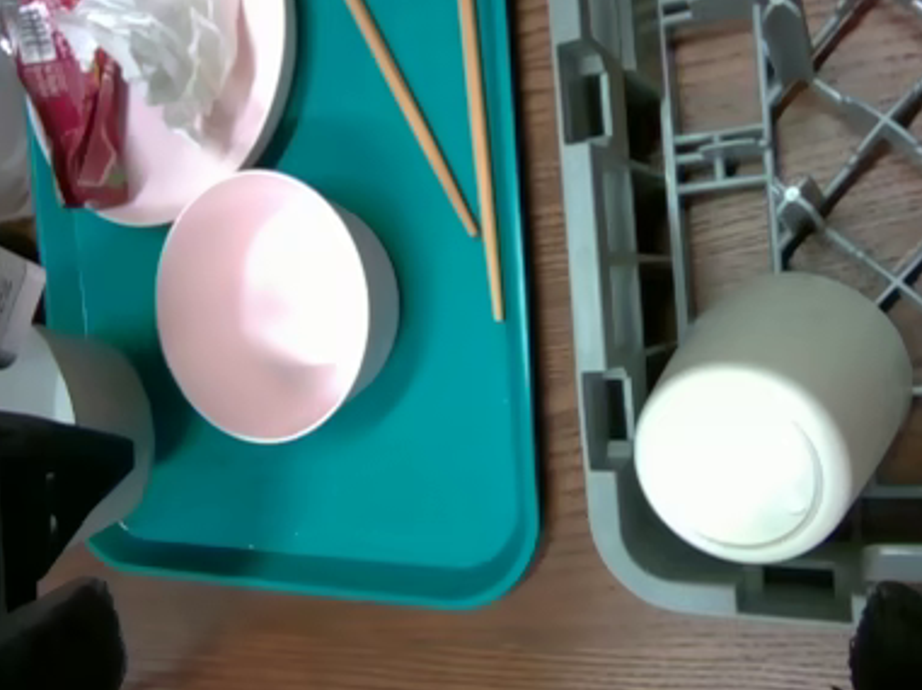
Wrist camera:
1. Suppose another picture is butted against this photo's left edge. Is the white cup seen at [768, 449] nearer that shared border than the opposite edge?
No
2. Which way should the camera pan to bring the plate seen at [214, 134] to the middle of the frame: left or right?
Left
